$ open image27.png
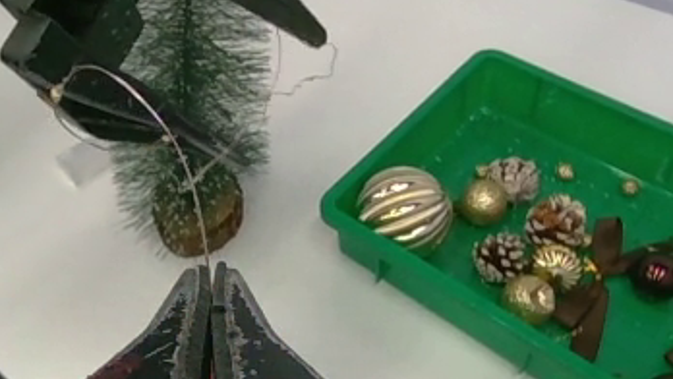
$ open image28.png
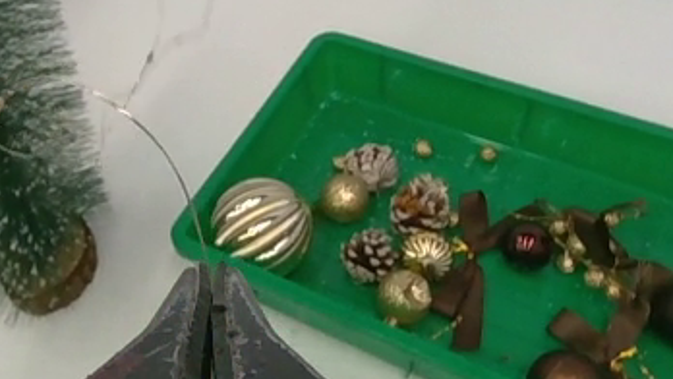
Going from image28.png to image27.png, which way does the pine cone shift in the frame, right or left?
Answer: Right
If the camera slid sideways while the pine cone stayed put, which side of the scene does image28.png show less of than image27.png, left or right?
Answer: Left
